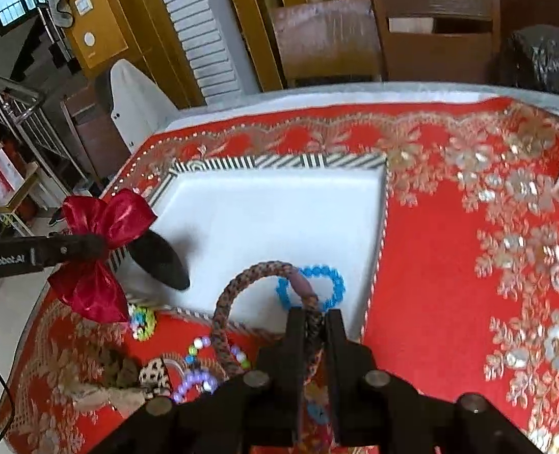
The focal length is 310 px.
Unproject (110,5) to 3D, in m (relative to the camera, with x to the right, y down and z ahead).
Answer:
(-0.680, -0.854, 0.847)

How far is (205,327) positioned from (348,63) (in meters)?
0.927

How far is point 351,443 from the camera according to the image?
2.52 inches

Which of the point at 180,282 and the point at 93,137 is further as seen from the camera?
the point at 93,137

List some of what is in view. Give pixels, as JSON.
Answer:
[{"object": "braided bracelet", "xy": [242, 286]}]

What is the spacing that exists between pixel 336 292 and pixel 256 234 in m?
0.129

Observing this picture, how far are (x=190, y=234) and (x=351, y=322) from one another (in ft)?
0.805

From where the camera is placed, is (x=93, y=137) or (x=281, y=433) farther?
(x=93, y=137)

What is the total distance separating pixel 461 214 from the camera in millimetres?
308

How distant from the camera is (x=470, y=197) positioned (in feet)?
1.044

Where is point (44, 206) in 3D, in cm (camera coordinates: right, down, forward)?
(-243.0, -23.2, 252.7)

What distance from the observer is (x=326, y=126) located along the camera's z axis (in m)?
0.493

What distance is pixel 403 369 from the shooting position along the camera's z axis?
0.226 m

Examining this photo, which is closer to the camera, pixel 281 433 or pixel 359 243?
pixel 281 433

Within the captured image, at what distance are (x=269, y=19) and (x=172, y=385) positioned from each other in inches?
44.30

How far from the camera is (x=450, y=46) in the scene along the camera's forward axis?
0.694m

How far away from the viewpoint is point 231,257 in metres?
0.360

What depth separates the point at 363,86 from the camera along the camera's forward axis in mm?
565
